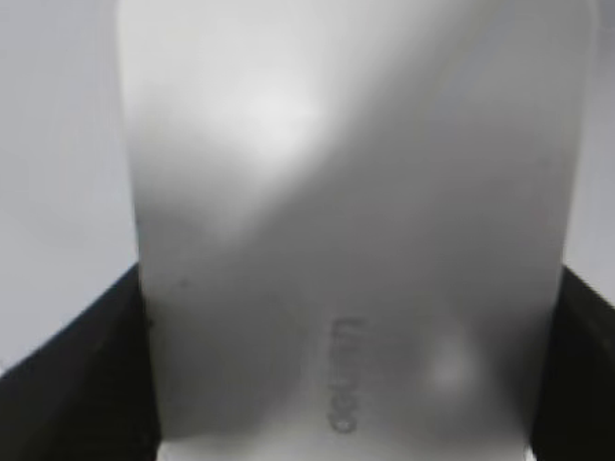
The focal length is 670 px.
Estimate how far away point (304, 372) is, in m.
0.104
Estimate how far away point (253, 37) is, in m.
0.088
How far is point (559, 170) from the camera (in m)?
0.092
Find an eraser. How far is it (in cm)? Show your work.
Position in the image: (354, 126)
Opposite edges: (135, 210), (569, 210)
Size in pixels = 569 - 135 = 434 px
Real size ~ 6.1 cm
Distance from the camera = focal length * real size / size in pixels = 670 * 6.1 / 434 = 9.4 cm
